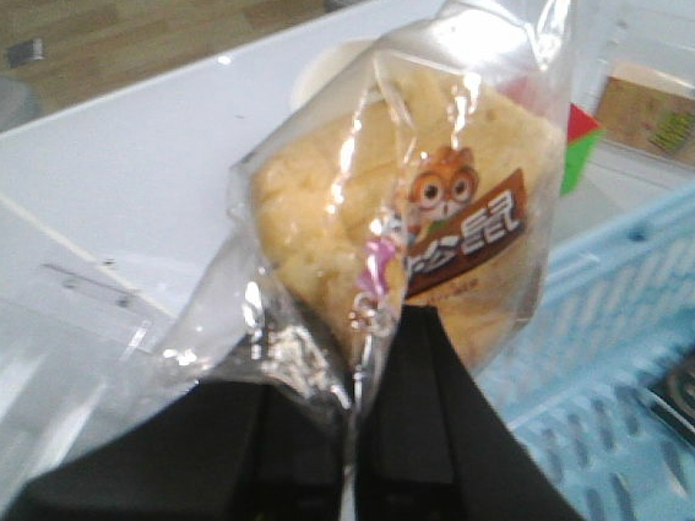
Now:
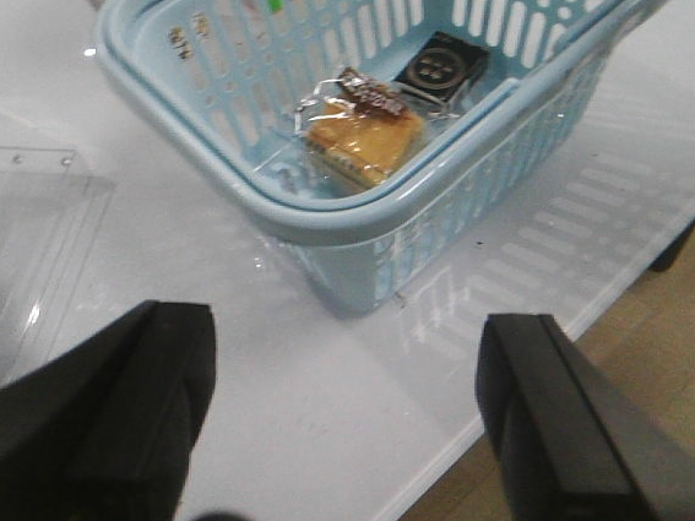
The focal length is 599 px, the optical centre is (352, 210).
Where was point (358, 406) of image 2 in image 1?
out of view
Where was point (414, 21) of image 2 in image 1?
[685, 308]
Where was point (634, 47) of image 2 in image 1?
out of view
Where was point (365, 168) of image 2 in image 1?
out of view
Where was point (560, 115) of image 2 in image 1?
out of view
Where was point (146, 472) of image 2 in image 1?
on the gripper
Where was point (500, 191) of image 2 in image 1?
out of view
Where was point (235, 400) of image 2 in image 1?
out of view
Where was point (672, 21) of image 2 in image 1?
out of view
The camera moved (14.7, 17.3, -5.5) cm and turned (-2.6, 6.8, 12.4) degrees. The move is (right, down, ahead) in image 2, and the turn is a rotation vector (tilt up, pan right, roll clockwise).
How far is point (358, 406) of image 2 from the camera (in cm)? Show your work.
Same point in image 1: out of view, so can't triangulate
Depth by eye: about 40.2 cm
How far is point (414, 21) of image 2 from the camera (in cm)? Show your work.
Same point in image 1: (685, 308)
Lens distortion: small
Without the rotation = (685, 308) rotated by (2.6, -6.8, -12.4) degrees = (606, 214)
Parallax in y = 214 - 21 = 193 px
Pixels from centre = 214 - 210 = 4 px
Depth = (focal length * move down - pixels from centre * move ahead) / parallax = (599 * 17.3 - 4 * (-5.5)) / 193 = (10362.7 - (-22)) / 193 = 10384.7 / 193 = 53.8 cm
